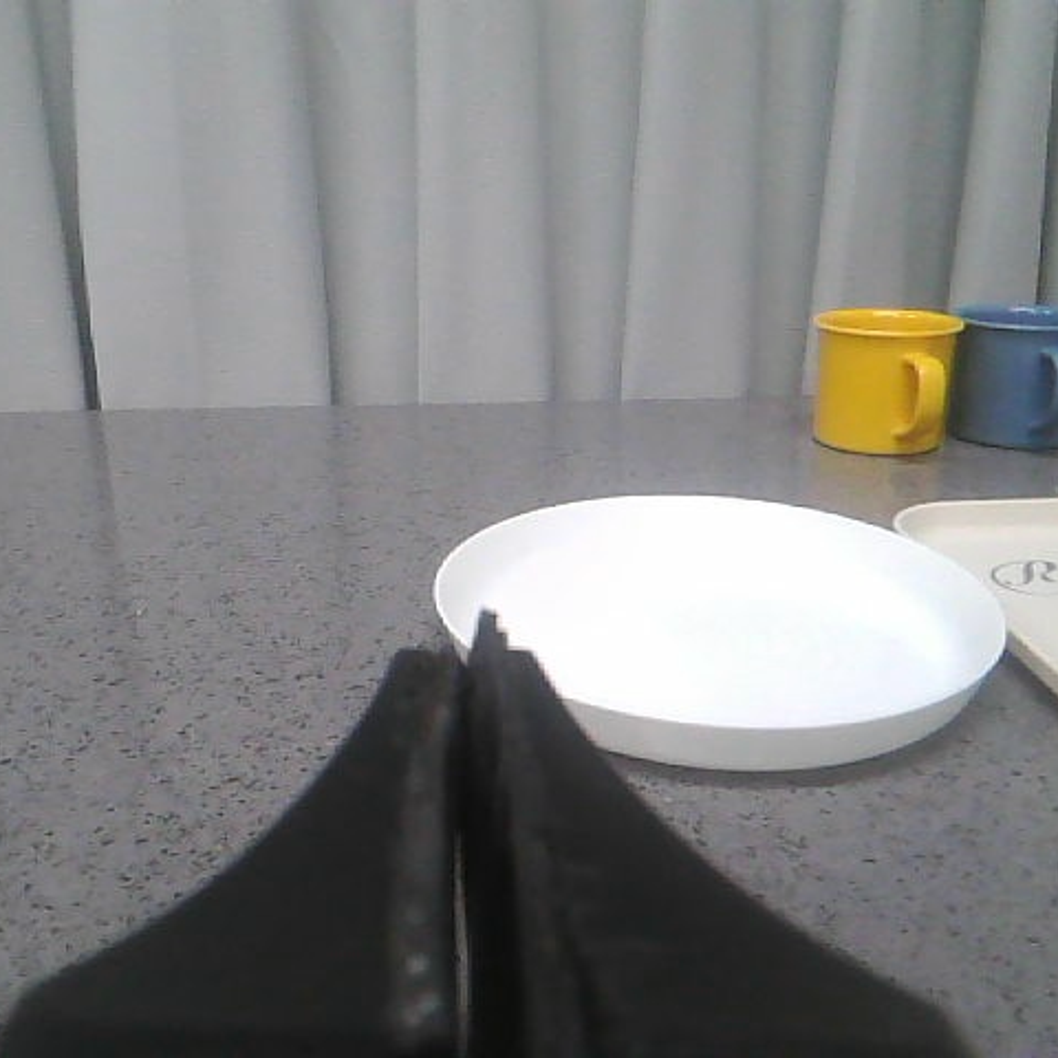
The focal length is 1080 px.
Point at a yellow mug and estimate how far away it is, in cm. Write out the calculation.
Pixel: (887, 358)
Endpoints: (819, 379), (949, 382)
Span in pixels = sqrt((949 - 819)**2 + (382 - 379)**2) = 130 px
True span ~ 6.7 cm
Depth = focal length * true span / span in pixels = 1080 * 6.7 / 130 = 55.7 cm
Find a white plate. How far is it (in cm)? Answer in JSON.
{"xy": [710, 629], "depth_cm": 38.7}
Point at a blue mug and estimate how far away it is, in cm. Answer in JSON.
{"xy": [1023, 353], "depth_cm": 56.6}
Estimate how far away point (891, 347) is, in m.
0.56
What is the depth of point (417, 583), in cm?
43.3
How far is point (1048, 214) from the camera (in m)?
0.71
